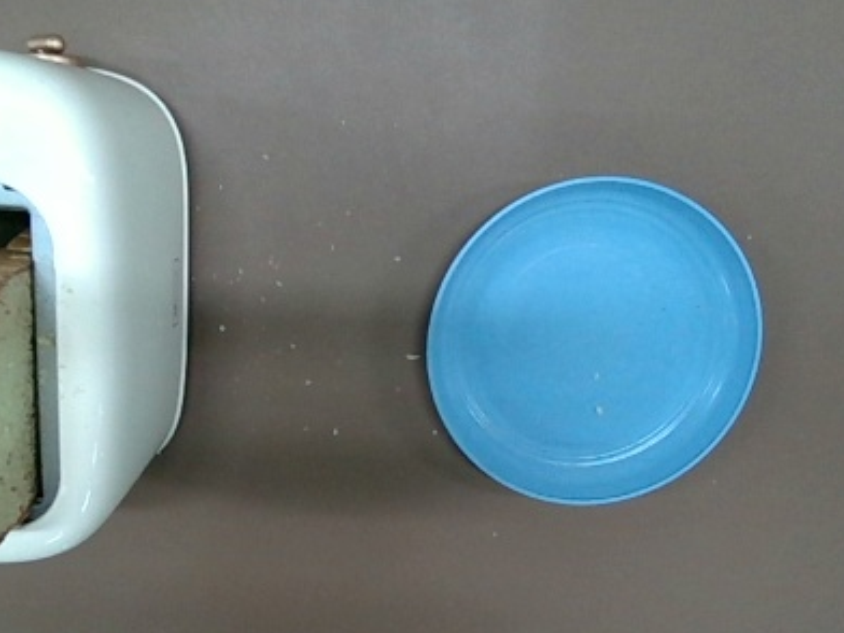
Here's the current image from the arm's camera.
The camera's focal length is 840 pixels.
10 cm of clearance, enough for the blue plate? No
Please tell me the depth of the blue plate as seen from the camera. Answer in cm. 51.0 cm
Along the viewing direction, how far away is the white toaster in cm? 34.3 cm
